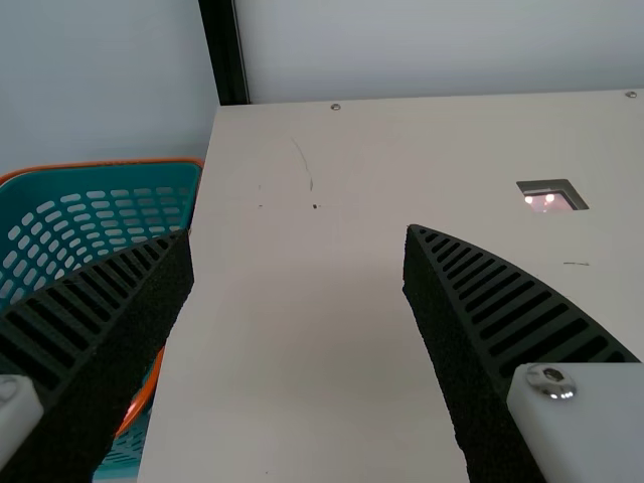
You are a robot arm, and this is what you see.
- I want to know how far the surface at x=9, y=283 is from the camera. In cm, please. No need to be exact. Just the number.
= 50
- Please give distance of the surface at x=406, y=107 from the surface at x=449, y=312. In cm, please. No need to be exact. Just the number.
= 50
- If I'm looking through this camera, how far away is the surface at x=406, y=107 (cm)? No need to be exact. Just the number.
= 55
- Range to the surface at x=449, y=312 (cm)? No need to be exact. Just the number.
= 10
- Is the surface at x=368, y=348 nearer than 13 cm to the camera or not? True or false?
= false
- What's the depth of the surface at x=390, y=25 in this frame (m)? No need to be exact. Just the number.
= 0.55
